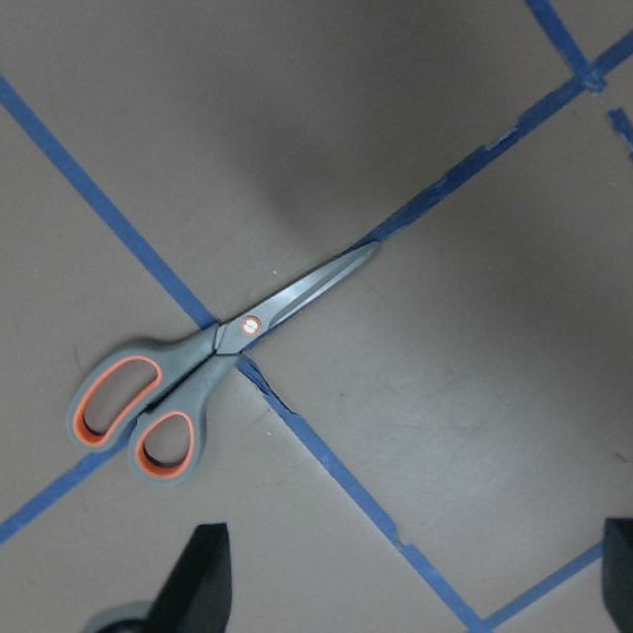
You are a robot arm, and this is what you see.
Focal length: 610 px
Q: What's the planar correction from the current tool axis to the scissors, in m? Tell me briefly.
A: To aim the arm at the scissors, jog it 0.131 metres left and 0.000 metres up.
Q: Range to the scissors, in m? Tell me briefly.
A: Relative to the camera, the scissors sits at a depth of 0.344 metres.
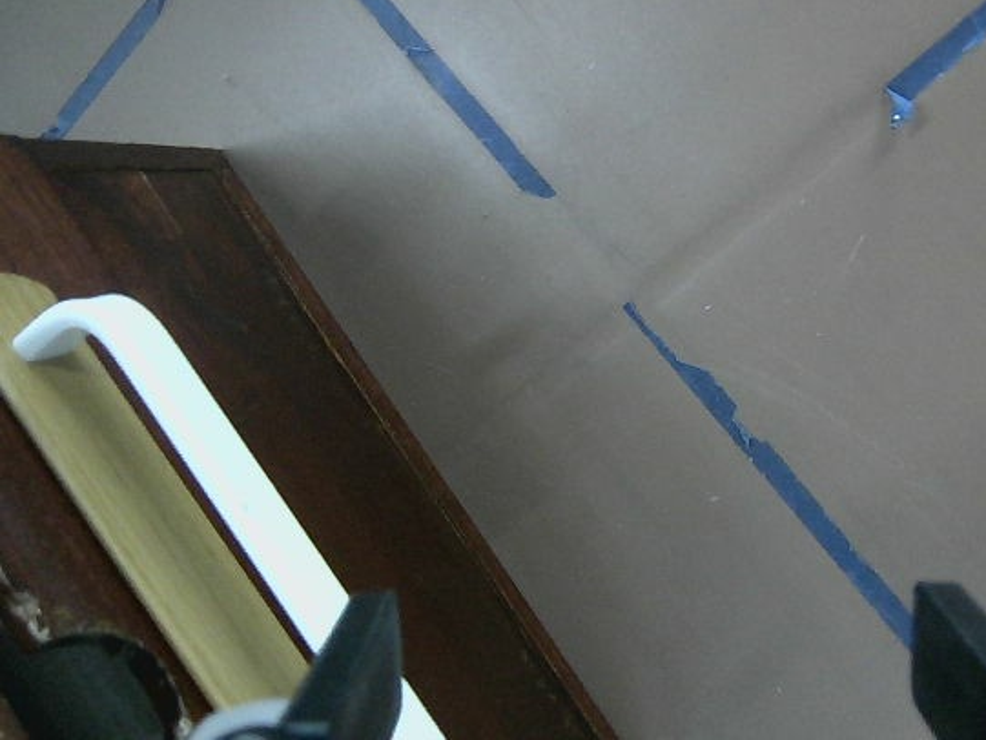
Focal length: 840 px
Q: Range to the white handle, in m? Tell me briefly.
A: Relative to the camera, the white handle sits at a depth of 0.202 metres.
